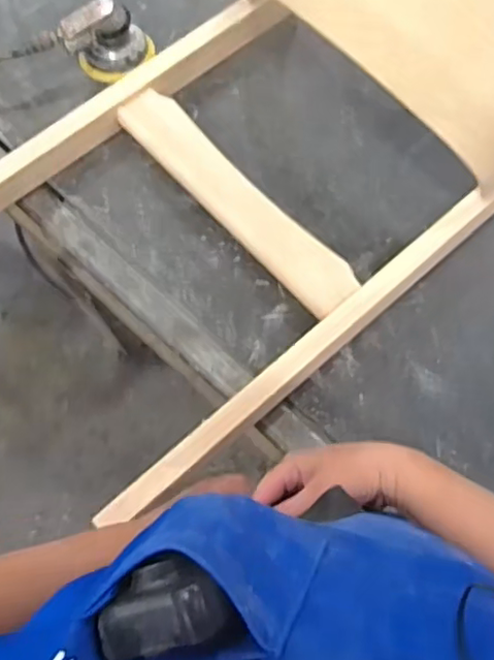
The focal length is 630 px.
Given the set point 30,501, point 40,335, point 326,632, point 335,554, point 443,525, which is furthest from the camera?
point 40,335

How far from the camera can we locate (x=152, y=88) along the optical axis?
951 mm

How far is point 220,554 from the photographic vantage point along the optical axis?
0.264 m

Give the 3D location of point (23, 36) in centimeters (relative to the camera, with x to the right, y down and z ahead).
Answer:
(-36.5, -48.3, 105.5)

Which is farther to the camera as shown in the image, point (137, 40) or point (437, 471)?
point (137, 40)

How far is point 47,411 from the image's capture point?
1.590 metres

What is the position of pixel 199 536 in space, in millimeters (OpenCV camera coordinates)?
(-19, 84, 264)

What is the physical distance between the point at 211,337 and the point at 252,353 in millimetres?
60

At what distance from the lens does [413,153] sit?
0.943 m

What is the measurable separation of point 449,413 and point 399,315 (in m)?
0.148

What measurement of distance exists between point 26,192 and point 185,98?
288mm

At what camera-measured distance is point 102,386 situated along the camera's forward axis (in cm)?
157.9

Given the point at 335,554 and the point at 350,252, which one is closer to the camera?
the point at 335,554

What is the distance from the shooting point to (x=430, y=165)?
36.63 inches

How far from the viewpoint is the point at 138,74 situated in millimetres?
938

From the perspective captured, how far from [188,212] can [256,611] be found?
2.378ft

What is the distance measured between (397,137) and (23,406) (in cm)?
112.1

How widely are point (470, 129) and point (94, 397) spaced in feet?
3.724

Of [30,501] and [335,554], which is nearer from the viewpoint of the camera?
[335,554]

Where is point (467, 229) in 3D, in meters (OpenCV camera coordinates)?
(0.313, -0.142, 0.853)

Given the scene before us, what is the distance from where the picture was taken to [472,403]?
799mm

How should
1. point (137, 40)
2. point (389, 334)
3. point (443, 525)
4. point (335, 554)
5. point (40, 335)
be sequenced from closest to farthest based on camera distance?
1. point (335, 554)
2. point (443, 525)
3. point (389, 334)
4. point (137, 40)
5. point (40, 335)

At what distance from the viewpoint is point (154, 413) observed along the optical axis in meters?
1.511
